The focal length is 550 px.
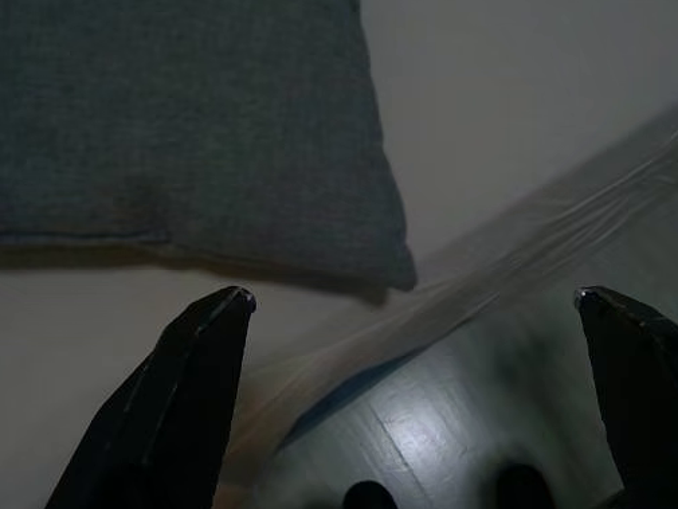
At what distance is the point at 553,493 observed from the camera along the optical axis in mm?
698

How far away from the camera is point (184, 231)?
0.786ft

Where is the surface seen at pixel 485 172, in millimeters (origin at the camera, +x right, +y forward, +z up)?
(90, 332, 51)

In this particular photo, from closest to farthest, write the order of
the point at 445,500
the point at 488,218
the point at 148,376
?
the point at 148,376 < the point at 488,218 < the point at 445,500

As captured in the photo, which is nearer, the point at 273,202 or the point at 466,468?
the point at 273,202

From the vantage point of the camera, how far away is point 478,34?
37.9 cm

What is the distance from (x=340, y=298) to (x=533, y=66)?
216 mm

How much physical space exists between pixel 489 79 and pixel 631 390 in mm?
313

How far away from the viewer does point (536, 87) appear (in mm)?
362

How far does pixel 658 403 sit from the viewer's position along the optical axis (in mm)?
79

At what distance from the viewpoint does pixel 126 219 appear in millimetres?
232

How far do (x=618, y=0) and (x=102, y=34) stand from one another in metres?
0.372

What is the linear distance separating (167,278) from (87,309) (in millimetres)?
41

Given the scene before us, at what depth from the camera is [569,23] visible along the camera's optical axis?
389mm

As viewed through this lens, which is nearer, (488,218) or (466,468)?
(488,218)

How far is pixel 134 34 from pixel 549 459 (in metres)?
0.695

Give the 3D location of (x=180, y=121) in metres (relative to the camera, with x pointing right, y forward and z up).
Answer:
(-0.062, 0.219, 0.053)

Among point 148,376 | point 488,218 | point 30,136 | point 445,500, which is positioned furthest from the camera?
point 445,500

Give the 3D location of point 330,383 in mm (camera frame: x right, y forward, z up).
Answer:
(-5, 325, -75)

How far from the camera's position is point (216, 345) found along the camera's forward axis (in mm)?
93

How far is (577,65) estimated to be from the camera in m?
0.372

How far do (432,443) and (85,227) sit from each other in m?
0.588

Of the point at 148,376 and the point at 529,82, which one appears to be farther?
the point at 529,82
